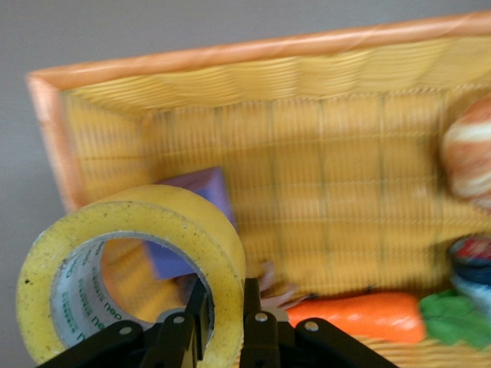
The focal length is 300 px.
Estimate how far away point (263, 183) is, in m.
0.261
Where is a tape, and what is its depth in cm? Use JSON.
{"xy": [65, 303], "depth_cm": 15.7}
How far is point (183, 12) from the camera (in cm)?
22.8
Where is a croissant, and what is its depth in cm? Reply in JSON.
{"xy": [466, 145], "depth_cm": 20.3}
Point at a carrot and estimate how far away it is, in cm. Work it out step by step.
Position in the image: (387, 316)
Opposite edges: (297, 304), (422, 320)
Span in the image = sqrt((422 - 297)^2 + (320 - 304)^2) = 126 px
Physical span ≈ 10.7 cm
Depth = focal length * physical span / span in the image = 300 * 10.7 / 126 = 25.5 cm
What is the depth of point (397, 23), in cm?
15.8
